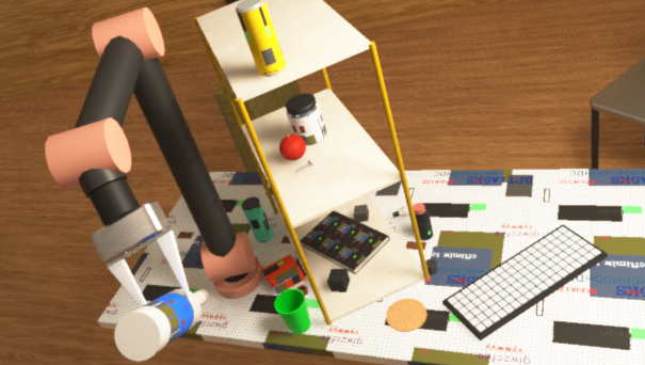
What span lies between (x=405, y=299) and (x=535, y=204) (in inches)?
16.95

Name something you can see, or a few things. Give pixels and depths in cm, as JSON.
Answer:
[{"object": "block", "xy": [338, 280], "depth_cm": 149.4}, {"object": "cup", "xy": [290, 303], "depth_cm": 147.1}, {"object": "bottle", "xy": [158, 323], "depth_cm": 94.1}, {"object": "box", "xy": [284, 274], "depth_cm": 158.3}]

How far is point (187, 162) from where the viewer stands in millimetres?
1400

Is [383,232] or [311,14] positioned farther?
[383,232]

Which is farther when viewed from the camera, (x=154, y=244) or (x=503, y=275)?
(x=154, y=244)

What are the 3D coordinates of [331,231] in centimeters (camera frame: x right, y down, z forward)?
(2.3, 13.1, 167.0)

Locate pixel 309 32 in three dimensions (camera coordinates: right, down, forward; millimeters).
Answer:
(-26, -296, 1208)

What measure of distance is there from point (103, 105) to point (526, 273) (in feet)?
3.19

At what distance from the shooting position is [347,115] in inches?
60.23

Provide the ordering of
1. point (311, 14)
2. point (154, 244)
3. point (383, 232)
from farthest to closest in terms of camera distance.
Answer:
point (154, 244)
point (383, 232)
point (311, 14)

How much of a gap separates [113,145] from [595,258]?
3.459 ft

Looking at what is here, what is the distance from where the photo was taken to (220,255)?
1.54 m

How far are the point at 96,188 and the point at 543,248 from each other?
997mm

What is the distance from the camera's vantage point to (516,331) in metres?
1.32

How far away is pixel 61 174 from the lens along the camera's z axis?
1066 millimetres

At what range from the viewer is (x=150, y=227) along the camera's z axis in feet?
3.49

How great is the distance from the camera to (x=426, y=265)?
4.891 feet

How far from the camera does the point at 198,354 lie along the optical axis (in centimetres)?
254.9
